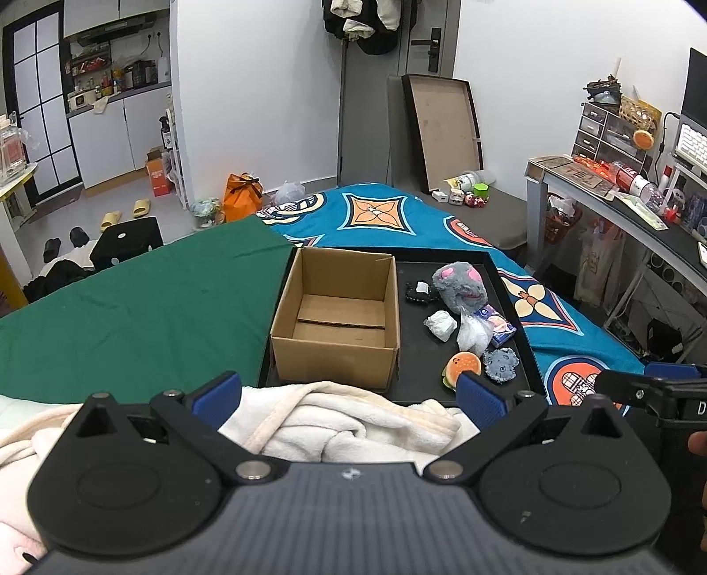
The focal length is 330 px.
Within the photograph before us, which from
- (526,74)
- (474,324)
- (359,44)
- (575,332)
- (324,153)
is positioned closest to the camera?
(474,324)

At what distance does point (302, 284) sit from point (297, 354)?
187 millimetres

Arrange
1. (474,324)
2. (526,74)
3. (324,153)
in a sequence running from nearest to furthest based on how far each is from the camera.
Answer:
1. (474,324)
2. (526,74)
3. (324,153)

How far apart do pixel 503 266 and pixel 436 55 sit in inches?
39.83

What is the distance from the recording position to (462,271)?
1.702ft

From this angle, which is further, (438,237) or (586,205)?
(438,237)

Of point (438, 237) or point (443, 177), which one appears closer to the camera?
point (438, 237)

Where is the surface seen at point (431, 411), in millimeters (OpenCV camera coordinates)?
(99, 140, 366)

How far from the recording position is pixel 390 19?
1.01m

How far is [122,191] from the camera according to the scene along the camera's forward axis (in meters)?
2.02

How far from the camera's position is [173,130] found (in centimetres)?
143.8

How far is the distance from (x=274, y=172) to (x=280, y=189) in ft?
0.57

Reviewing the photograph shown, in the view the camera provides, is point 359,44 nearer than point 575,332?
No

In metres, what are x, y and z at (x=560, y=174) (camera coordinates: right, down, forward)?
(0.431, -0.242, 0.538)

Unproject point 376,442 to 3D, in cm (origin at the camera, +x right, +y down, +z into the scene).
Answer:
(2.9, 15.9, 32.6)

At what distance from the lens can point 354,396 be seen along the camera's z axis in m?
0.38

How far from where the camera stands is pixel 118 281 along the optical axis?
0.60 metres

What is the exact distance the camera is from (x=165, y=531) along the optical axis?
37 mm

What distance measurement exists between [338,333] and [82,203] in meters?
2.68

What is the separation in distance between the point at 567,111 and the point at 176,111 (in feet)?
5.57

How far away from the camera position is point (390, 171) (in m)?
1.01

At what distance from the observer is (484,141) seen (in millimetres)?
1105

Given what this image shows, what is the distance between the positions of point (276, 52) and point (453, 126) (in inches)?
39.23
